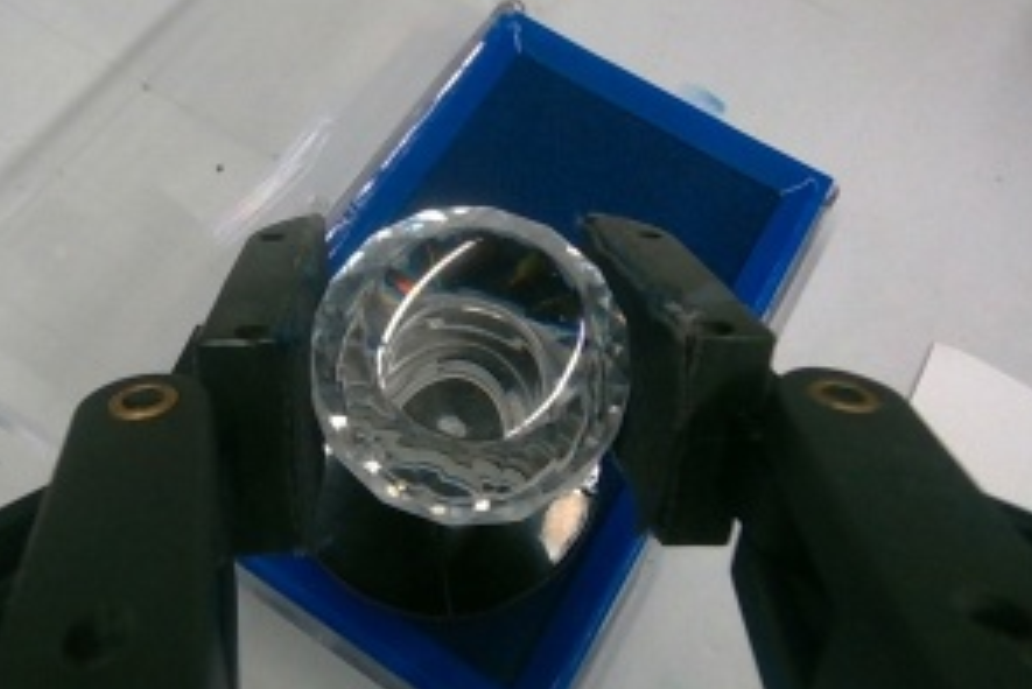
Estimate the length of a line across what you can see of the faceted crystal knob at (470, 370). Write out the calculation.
True size ~ 4.0 cm
Endpoints: (470, 208), (470, 522)
Size in the image = 522 - 208 = 314 px
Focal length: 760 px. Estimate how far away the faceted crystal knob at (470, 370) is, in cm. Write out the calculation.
Distance from the camera = focal length * true size / size in the image = 760 * 4.0 / 314 = 9.7 cm
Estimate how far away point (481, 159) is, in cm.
16.2
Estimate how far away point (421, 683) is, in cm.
12.5
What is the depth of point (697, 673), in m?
0.14
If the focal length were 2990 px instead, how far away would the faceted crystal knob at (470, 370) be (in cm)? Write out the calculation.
Distance from the camera = focal length * true size / size in the image = 2990 * 4.0 / 314 = 38.1 cm
